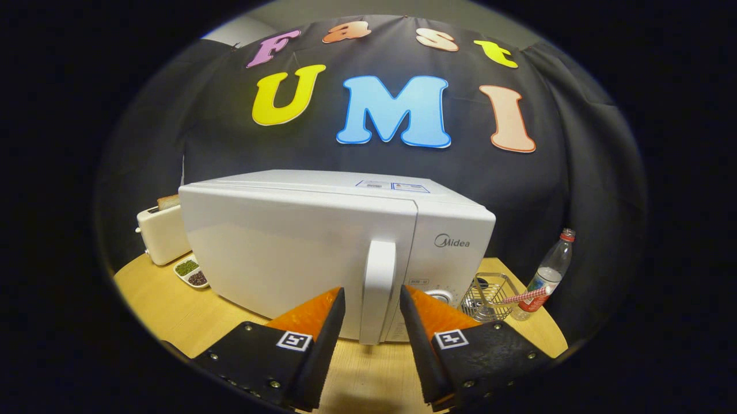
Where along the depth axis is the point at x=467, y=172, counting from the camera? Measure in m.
0.490
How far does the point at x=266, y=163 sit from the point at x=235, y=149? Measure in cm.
18.3
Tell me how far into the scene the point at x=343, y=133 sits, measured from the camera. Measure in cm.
53.4
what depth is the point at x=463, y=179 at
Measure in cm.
49.8
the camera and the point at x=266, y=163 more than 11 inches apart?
yes
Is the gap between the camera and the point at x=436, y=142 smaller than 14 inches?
no
